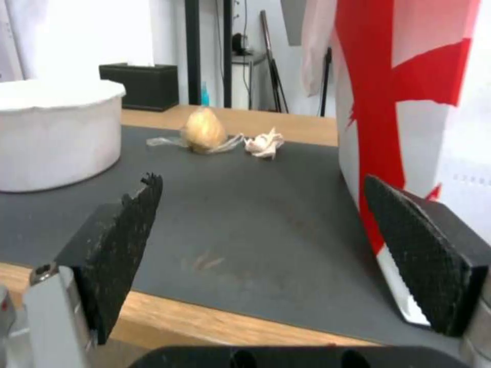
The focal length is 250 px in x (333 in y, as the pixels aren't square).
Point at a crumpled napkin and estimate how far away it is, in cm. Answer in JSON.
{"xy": [263, 143], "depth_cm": 49.7}
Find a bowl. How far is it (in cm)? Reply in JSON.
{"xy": [56, 133], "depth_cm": 32.8}
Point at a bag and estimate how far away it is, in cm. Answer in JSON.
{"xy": [408, 76], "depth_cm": 19.0}
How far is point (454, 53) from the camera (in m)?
0.166
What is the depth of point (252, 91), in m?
2.045
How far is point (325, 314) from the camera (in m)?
0.218
